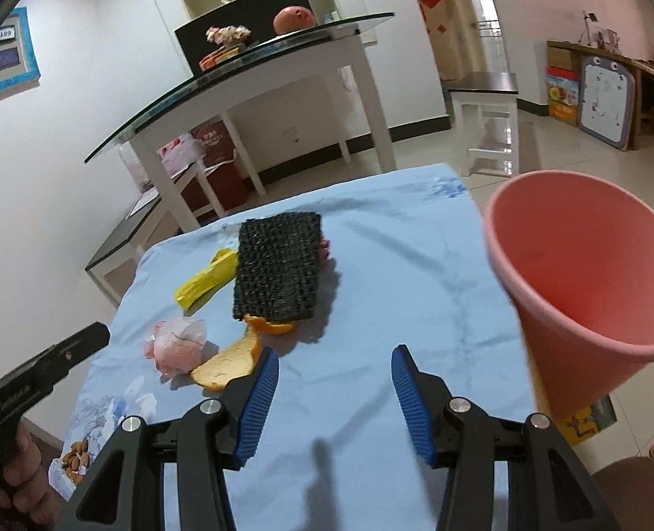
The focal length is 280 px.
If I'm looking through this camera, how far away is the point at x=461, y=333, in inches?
6.5
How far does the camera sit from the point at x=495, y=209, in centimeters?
20.1
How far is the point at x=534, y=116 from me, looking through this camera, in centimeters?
168.1
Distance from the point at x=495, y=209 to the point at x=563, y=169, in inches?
58.5
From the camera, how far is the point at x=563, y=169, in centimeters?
103.8
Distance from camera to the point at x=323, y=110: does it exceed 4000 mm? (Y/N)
N
